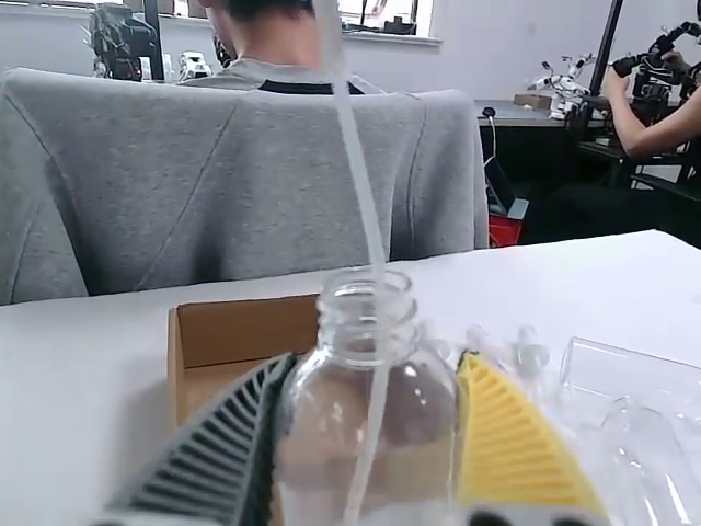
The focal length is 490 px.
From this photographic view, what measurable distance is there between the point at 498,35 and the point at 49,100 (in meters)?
3.064

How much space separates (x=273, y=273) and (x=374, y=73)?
257.2cm

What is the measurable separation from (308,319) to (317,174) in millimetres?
185

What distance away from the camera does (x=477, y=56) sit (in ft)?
9.853

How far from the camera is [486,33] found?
2.963 meters

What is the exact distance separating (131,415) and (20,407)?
8.2 cm

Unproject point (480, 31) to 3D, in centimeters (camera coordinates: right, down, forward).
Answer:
(76.1, -138.1, 294.6)

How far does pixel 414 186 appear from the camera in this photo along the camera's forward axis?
62.5cm

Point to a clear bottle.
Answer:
(367, 422)

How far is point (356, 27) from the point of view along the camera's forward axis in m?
2.853

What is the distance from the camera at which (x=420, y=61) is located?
2918 millimetres

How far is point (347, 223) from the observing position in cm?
56.5

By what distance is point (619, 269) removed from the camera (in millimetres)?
611

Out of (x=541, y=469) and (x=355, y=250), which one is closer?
(x=541, y=469)

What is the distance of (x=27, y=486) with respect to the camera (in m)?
0.295

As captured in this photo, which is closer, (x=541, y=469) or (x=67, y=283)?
(x=541, y=469)

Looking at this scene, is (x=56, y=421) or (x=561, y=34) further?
(x=561, y=34)

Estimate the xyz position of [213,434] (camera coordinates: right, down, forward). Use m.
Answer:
(-0.026, 0.032, 0.093)
